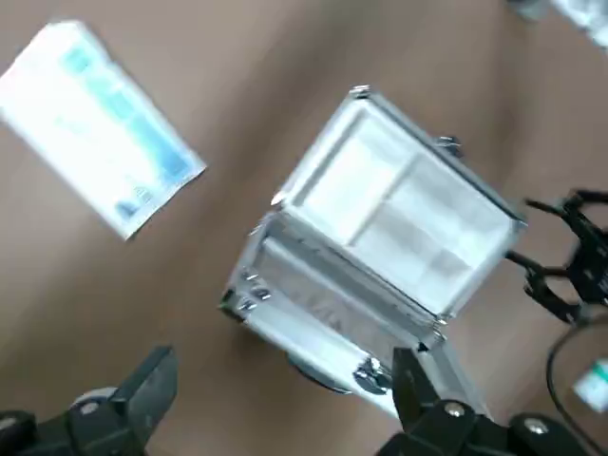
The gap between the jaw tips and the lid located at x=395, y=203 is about 320 mm.
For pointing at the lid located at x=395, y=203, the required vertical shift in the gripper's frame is up.
